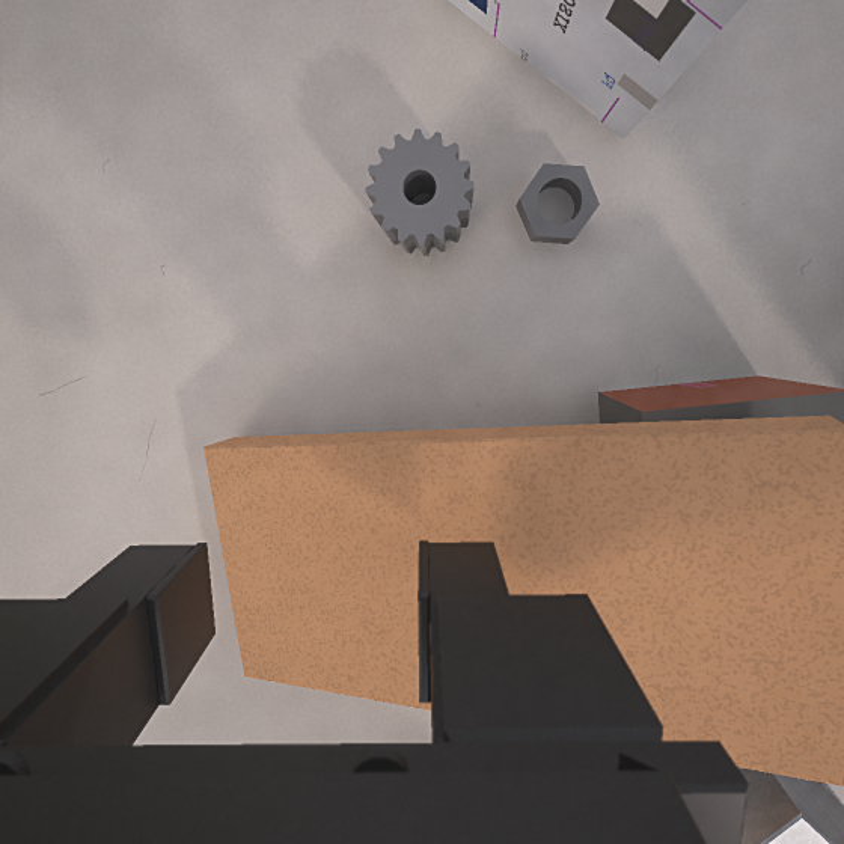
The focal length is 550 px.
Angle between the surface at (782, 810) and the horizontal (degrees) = 90 degrees
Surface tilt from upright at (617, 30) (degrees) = 0 degrees
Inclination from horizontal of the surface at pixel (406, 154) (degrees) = 0 degrees
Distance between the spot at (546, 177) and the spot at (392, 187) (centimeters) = 3.7 centimeters
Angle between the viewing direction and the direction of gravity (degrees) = 10 degrees
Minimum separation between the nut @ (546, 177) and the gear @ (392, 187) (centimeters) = 1.1 centimeters
